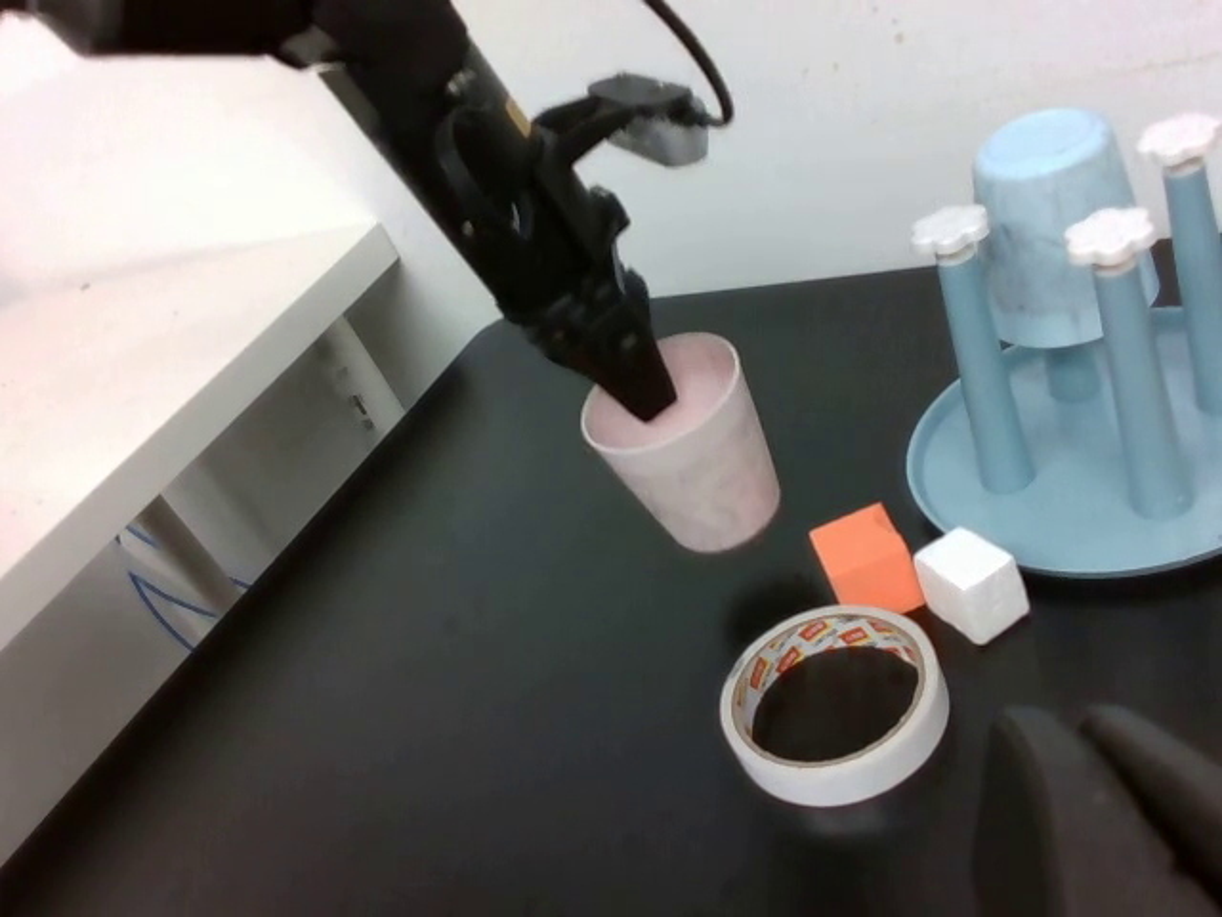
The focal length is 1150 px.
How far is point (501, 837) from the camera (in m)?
0.486
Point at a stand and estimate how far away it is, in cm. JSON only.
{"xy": [993, 520], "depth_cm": 50.0}
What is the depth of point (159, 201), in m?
1.114
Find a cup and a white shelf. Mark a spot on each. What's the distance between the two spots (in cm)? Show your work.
Cup: pixel (692, 455), depth ≈ 49.2 cm
White shelf: pixel (172, 383), depth ≈ 88.7 cm
Difference across the image ≈ 37.0 cm
Depth difference = 88.7 - 49.2 = 39.5 cm
Straight-line distance = sqrt(difference across the image^2 + depth difference^2) = sqrt(37.0^2 + 39.5^2) = 54.1 cm
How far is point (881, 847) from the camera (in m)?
0.406
